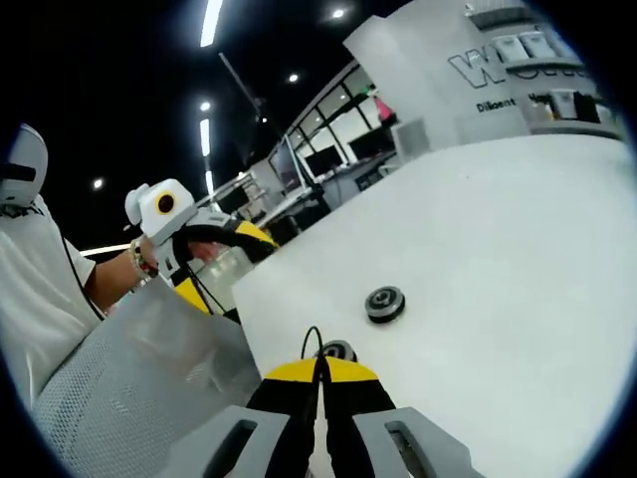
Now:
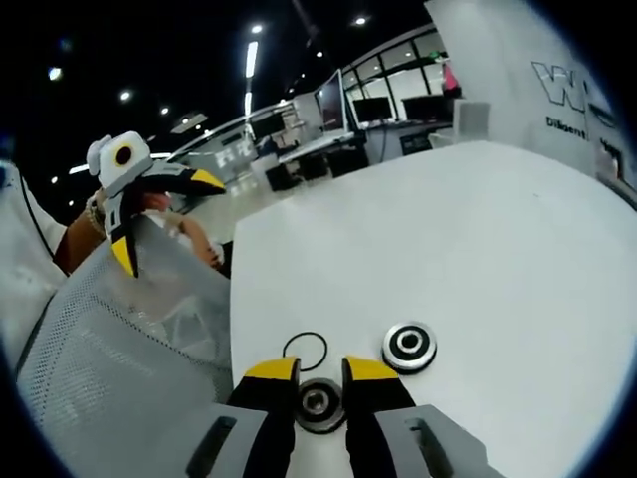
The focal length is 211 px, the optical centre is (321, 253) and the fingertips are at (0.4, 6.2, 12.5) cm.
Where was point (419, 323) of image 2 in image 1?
[388, 286]
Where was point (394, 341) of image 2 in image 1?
[371, 301]
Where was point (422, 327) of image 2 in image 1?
[390, 288]
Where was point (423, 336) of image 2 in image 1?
[391, 292]
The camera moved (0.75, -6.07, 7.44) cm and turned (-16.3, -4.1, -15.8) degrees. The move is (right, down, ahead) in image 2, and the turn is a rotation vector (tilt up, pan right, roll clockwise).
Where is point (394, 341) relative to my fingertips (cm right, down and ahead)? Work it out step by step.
Same point in image 1: (371, 301)
Lens distortion: small
Corrected for the turn = (371, 301) rotated by (16.3, 4.1, 15.8) degrees = (379, 255)
Disparity in y = 255 - 341 = -86 px
Pixels from centre = 255 - 253 = 2 px
Depth = (focal length · move down - pixels from centre · move ahead) / disparity = (211 · (-6.07) - 2 · 7.44) / (-86) = (-1280.77 - 14.88) / (-86) = -1295.65 / (-86) = 15.1 cm
Right of the camera ≈ 5.8 cm
Down from the camera ≈ 6.9 cm
From the fingertips = (right, down, depth) - fingertips = (5.8, 6.9, 15.1) - (0.4, 6.2, 12.5) = (5.4, 0.7, 2.6) cm
Between the fingers? no
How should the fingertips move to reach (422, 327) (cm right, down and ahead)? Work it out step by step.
Same point in image 1: (390, 288)
Lens distortion: too large to triangulate
Depth by eye ≈ 14.2 cm
Right of the camera ≈ 7.8 cm
Down from the camera ≈ 5.7 cm
From the fingertips = (right, down, depth) - fingertips = (7.8, 5.7, 14.2) - (0.4, 6.2, 12.5) = (7.4, -0.5, 1.7) cm
Between the fingers? no
